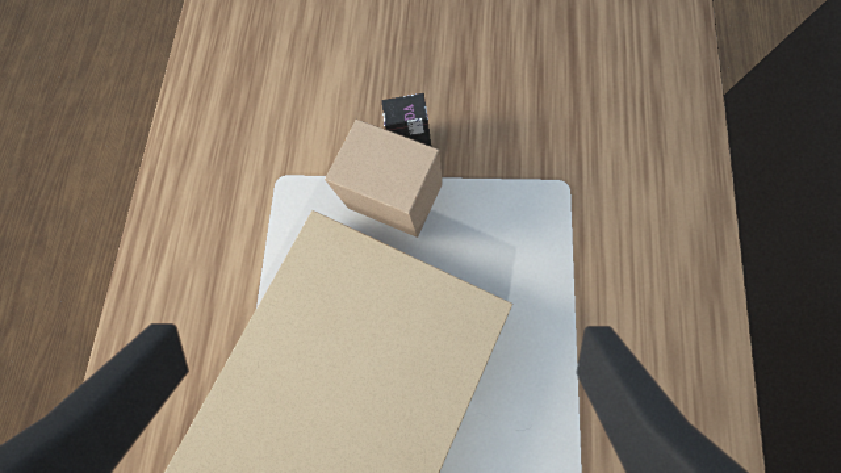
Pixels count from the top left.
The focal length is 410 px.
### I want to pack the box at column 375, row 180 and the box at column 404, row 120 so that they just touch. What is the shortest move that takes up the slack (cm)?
0.9 centimetres.

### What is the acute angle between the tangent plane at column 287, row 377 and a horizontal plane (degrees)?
0 deg.

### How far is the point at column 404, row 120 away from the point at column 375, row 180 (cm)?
5.8 centimetres.

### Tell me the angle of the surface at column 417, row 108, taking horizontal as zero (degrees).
0 deg.

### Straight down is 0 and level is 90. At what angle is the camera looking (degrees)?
15 deg.

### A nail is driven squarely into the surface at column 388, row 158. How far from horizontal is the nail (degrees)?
90 deg.

